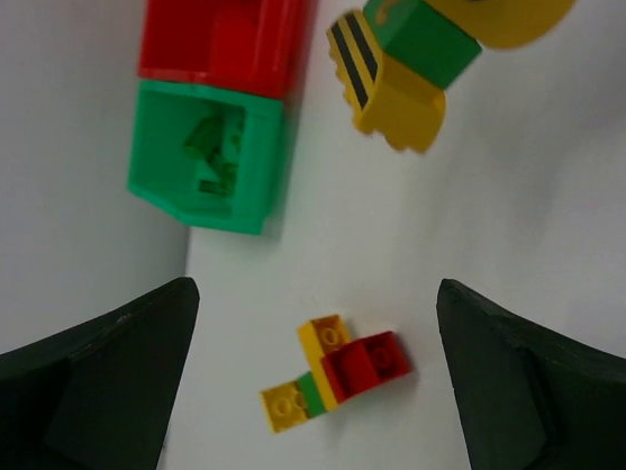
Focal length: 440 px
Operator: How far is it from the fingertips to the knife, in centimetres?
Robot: not in frame
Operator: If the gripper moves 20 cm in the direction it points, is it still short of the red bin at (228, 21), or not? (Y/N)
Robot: Y
